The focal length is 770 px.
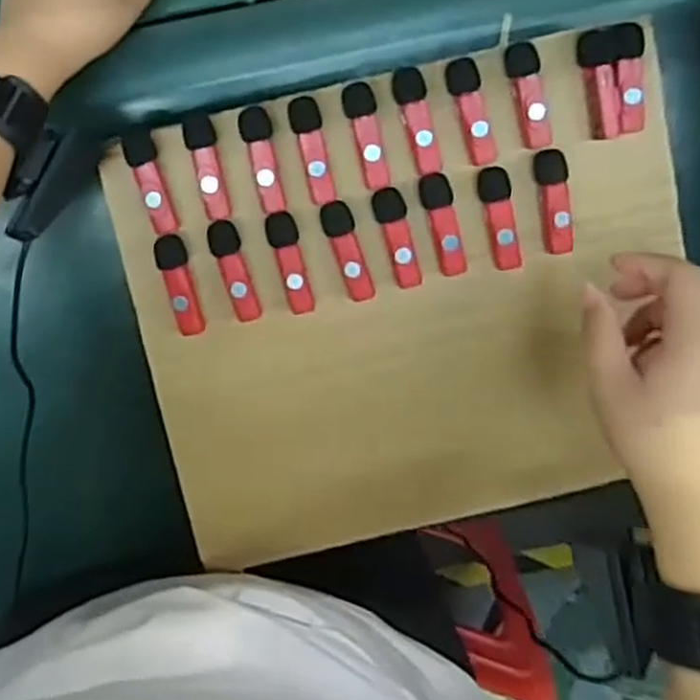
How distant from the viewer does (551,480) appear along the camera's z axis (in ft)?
1.819

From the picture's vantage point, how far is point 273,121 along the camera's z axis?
455 millimetres

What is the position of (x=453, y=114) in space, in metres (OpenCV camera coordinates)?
(0.062, -0.146, 0.464)

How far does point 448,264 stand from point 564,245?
7.3 centimetres

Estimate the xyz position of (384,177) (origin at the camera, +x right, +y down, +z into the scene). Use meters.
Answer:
(0.020, -0.108, 0.468)

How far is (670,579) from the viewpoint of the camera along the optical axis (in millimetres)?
409

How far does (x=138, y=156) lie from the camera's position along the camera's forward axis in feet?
1.433

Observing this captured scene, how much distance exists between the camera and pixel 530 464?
1.829ft

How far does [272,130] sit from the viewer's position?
45.3 cm

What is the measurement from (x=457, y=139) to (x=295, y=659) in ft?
0.988

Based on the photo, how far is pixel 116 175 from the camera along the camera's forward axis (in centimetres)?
44.2

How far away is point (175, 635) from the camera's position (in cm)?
39.6

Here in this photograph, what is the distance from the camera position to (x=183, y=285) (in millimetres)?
466

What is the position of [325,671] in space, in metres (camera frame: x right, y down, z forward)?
(-0.015, 0.148, 0.396)
